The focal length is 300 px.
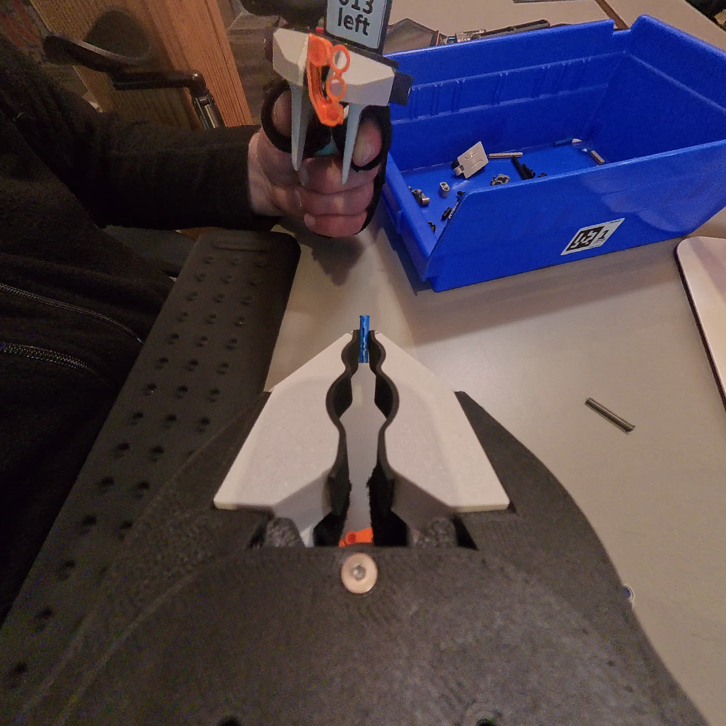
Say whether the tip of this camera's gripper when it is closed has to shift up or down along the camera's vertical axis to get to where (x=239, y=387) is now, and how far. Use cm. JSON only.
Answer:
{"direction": "down", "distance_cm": 3.3}

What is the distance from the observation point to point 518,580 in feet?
0.159

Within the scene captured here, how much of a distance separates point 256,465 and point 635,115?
0.490 meters

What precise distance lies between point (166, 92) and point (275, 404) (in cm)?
59.5

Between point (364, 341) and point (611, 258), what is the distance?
0.292 m

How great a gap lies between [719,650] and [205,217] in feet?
1.618

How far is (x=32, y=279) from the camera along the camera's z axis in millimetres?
188

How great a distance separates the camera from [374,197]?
0.255 meters

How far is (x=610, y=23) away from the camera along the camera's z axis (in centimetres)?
29.5

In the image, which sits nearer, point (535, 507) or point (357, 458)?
point (535, 507)

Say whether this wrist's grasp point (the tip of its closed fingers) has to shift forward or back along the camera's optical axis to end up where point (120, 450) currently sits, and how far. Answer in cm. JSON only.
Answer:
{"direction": "forward", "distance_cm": 4.5}

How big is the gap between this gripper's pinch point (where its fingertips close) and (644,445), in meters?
0.210

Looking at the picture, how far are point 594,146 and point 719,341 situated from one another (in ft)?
0.910

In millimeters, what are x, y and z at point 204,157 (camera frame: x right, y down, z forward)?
(-152, -198, 292)

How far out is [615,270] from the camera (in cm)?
28.1

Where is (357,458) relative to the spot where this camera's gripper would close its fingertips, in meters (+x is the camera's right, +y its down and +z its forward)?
(-0.004, 0.081, 0.058)

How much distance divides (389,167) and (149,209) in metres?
0.256

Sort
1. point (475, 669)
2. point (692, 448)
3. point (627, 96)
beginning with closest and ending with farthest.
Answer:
point (475, 669) < point (692, 448) < point (627, 96)

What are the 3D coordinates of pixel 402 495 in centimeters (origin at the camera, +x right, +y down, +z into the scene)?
(0.9, 3.0, 7.0)

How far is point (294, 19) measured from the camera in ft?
5.045

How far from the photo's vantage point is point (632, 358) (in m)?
0.238

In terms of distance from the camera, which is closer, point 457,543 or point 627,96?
point 457,543

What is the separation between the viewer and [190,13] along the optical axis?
0.421 metres

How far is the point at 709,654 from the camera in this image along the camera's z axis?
0.512 ft

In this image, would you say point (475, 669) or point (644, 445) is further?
point (644, 445)

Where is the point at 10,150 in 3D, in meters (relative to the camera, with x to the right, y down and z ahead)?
(-0.246, -0.149, 0.213)

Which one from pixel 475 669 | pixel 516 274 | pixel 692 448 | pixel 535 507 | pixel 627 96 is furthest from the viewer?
pixel 627 96
